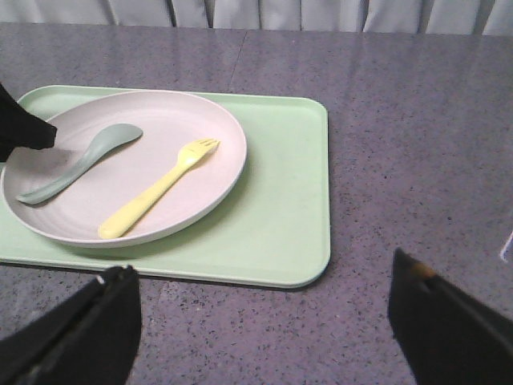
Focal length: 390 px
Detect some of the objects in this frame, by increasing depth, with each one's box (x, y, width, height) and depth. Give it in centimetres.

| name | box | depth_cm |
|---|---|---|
| yellow fork | [98, 139, 122, 100] | 33.7 |
| green tray | [0, 85, 330, 203] | 33.9 |
| green spoon | [16, 124, 127, 81] | 41.5 |
| pink plate | [2, 91, 245, 157] | 45.3 |

